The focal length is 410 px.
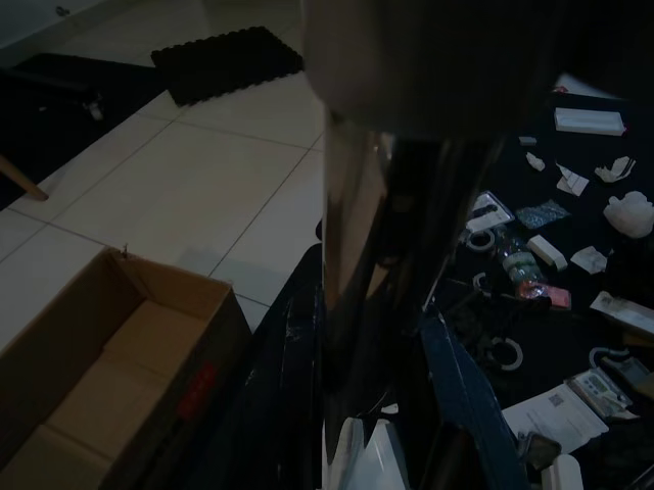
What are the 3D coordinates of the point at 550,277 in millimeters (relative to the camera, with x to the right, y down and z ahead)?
(455, 53, 865)

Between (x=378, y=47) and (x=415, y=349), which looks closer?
(x=378, y=47)

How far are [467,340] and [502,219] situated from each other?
35.7cm

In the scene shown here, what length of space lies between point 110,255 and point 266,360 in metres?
0.802

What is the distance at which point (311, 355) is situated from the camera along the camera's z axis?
2.85 inches

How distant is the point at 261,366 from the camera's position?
71 mm

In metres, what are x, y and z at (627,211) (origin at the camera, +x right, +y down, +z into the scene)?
(0.643, -0.087, 0.902)

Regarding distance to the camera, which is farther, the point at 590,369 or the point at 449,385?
the point at 590,369

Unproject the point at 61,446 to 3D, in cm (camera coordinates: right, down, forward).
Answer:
(-45.5, 32.9, 70.1)

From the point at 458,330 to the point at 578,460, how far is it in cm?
25.6

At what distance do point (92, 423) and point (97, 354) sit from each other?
0.132 meters

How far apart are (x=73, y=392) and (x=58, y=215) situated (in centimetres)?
54.1

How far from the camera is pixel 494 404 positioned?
0.068m

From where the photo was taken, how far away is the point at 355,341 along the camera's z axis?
72 millimetres

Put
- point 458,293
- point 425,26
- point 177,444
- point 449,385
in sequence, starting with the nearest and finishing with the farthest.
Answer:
1. point 425,26
2. point 449,385
3. point 177,444
4. point 458,293

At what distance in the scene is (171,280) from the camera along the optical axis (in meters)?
0.765

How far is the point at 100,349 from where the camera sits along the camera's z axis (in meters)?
0.806

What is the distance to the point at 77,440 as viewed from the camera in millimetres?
706

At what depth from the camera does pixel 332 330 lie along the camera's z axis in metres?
0.074

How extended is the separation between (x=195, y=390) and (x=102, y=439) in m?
0.205

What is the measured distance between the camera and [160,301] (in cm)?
85.8

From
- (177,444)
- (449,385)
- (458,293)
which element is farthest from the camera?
(458,293)

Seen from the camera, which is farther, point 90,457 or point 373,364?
point 90,457
